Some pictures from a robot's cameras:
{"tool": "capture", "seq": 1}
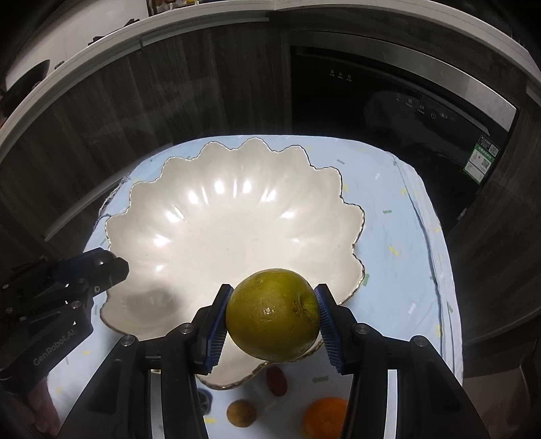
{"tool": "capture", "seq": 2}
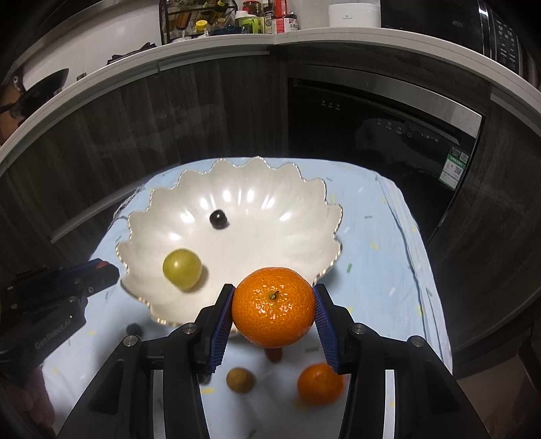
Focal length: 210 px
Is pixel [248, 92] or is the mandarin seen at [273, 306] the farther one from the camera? pixel [248, 92]
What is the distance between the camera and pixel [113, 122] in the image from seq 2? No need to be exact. 0.39 m
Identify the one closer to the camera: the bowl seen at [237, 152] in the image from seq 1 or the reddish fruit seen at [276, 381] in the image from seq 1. the reddish fruit
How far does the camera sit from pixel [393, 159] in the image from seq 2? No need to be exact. 0.41 m
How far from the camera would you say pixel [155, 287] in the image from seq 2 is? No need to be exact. 0.21 m
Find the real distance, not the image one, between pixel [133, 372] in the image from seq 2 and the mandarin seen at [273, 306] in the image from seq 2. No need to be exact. 0.07 m
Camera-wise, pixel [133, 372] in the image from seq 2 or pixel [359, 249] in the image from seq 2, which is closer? pixel [133, 372] in the image from seq 2
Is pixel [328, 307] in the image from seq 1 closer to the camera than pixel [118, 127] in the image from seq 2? yep
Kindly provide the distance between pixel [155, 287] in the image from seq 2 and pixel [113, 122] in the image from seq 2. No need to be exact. 0.51 m
